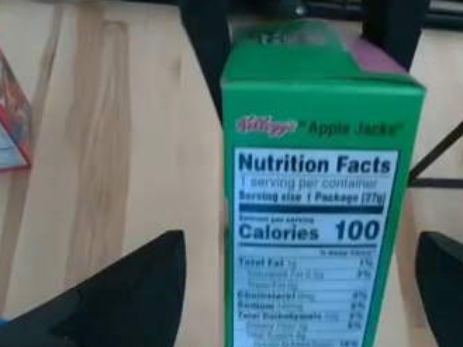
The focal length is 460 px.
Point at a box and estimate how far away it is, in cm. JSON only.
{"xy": [318, 256], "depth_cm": 11.3}
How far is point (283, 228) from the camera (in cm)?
10.9
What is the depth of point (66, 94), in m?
0.47
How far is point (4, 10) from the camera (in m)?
0.51
